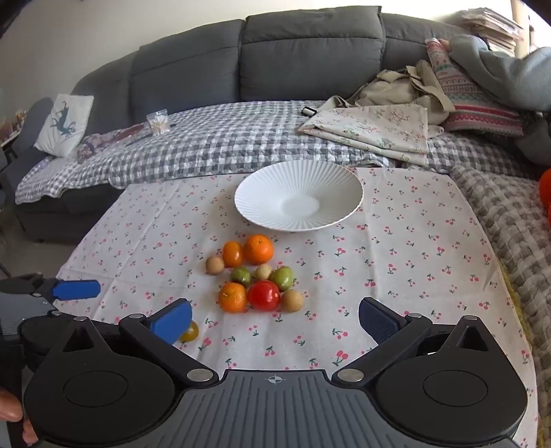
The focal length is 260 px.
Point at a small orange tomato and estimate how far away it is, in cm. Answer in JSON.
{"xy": [232, 254], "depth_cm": 35.8}
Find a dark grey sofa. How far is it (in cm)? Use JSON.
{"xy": [276, 62], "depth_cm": 83.6}
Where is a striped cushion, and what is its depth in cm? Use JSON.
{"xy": [472, 103], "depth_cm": 45.9}
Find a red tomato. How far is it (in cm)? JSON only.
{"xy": [263, 295], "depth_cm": 29.3}
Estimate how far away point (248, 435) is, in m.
0.038
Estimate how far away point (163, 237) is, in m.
0.442
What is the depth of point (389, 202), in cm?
42.9
